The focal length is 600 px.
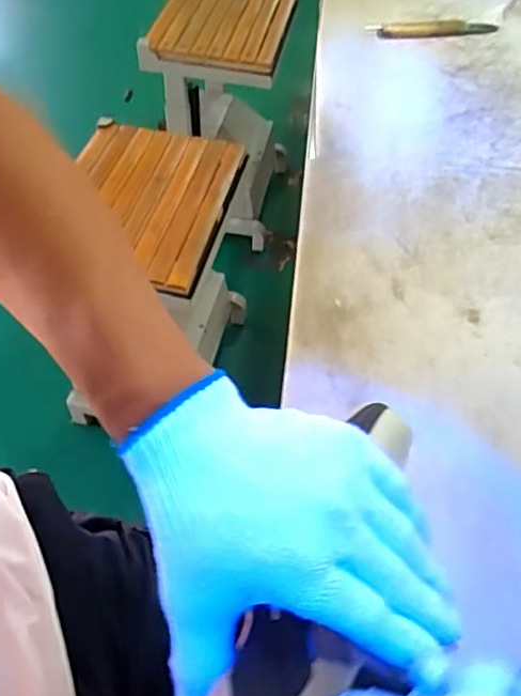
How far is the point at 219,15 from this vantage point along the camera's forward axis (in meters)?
1.45

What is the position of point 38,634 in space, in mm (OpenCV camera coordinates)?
(-150, 194, 409)

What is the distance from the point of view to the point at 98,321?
305 millimetres

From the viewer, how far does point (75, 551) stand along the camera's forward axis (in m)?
0.51

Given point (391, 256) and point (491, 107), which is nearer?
point (391, 256)

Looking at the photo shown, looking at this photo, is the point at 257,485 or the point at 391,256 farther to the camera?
the point at 391,256

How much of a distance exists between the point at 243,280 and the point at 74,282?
1.24 meters

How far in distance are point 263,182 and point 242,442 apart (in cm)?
141.5

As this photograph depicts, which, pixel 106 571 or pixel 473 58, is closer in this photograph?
pixel 106 571

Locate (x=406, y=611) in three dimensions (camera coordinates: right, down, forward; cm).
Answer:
(6.9, 12.5, 28.5)

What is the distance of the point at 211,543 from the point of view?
0.890 feet

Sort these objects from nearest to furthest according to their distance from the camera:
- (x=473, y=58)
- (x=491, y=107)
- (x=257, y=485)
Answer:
(x=257, y=485)
(x=491, y=107)
(x=473, y=58)

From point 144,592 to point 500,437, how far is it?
0.30 meters

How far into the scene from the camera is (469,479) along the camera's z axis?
43.1cm

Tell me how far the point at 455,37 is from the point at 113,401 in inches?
30.59

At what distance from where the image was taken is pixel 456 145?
26.54 inches

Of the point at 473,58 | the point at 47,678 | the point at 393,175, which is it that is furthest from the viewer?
the point at 473,58

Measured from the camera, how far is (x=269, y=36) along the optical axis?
4.920ft

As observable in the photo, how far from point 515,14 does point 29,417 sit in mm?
1127

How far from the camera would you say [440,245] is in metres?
0.58

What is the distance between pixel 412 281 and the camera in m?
0.55

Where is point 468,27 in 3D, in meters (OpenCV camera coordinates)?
(0.292, -0.449, 0.850)

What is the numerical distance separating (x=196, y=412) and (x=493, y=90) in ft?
2.14
